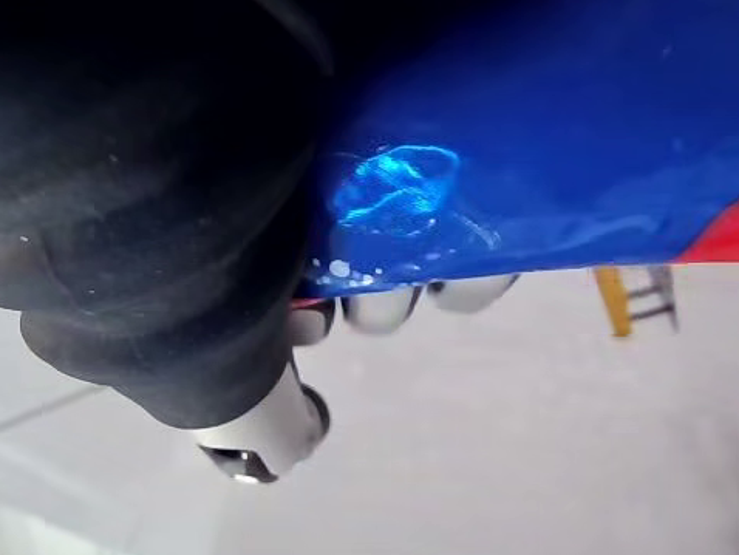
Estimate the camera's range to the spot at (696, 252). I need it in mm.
78 mm
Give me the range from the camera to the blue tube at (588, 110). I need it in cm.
7.0 cm
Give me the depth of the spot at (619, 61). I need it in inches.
2.6 in
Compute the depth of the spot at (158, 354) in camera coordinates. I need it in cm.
6.6 cm
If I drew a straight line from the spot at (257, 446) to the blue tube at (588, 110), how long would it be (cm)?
8.3 cm
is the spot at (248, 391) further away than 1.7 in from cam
yes
